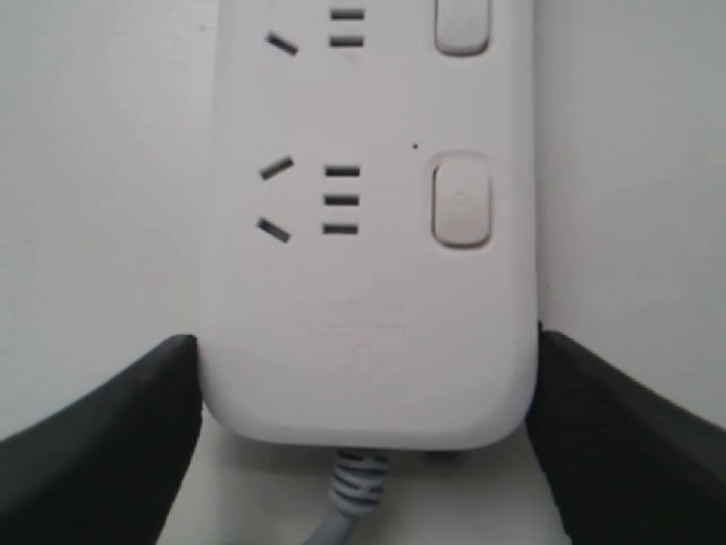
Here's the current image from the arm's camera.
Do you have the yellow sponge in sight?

Nope.

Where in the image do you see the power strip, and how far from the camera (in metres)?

364,260, 0.112 m

